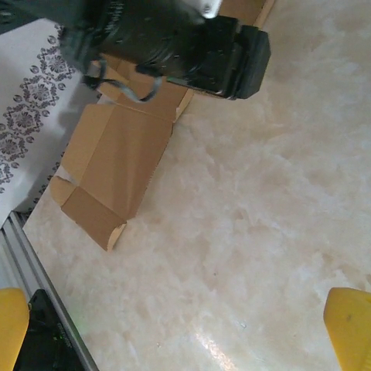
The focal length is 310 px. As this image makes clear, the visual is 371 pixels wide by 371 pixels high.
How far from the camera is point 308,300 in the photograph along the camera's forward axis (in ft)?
0.887

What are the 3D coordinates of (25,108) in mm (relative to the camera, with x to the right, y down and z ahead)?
(-294, -141, 545)

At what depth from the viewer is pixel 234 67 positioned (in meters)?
0.260

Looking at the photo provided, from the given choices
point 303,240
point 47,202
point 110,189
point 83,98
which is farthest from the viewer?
point 83,98

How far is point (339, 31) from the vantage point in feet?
1.086

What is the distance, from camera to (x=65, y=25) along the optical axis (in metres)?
0.156

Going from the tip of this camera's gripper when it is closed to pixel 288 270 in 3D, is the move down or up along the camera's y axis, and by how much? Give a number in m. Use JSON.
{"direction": "down", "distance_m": 0.043}

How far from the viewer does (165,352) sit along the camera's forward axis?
331 millimetres

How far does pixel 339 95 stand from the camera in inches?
12.21

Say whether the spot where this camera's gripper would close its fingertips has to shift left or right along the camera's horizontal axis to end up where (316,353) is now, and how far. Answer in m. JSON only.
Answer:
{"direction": "right", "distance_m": 0.113}

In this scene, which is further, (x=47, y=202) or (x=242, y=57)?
(x=47, y=202)

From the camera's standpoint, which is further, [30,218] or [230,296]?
[30,218]

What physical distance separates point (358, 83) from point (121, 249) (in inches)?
13.28

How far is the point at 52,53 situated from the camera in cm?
53.1

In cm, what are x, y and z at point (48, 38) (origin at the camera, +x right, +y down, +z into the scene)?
(-23.6, -25.4, 51.7)

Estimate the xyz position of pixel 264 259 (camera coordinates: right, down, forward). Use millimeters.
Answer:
(78, 73, 303)

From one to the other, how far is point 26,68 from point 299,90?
449 mm

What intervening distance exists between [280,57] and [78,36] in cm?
26.6

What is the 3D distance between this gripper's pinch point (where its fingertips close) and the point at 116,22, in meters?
0.155

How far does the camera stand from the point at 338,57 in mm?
323

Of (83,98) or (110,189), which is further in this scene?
(83,98)

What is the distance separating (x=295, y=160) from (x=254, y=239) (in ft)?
0.299

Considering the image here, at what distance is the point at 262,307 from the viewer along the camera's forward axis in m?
0.290

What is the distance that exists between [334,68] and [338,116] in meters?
0.057

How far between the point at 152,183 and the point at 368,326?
35.6 cm

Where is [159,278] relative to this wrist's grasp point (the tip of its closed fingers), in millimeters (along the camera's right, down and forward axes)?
(-29, 76, 272)

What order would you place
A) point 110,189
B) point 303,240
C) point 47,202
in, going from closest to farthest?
1. point 303,240
2. point 110,189
3. point 47,202
